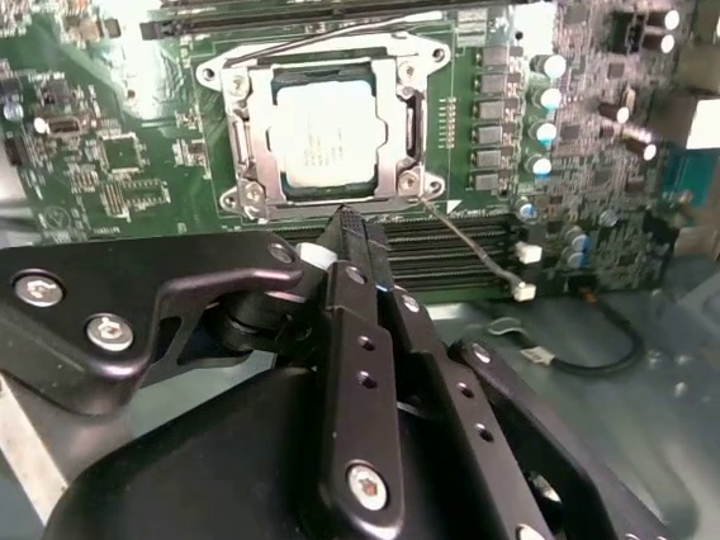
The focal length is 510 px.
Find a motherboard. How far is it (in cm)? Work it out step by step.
Position in the image: (185, 103)
Opposite edges: (5, 137), (676, 137)
Size in the image = 676 − 5 = 671 px
Actual size ≈ 28.2 cm
Distance = focal length × actual size ÷ size in the image = 510 × 28.2 ÷ 671 = 21.4 cm
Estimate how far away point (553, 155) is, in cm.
22.0
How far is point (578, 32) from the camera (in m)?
0.197
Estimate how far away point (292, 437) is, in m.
0.074
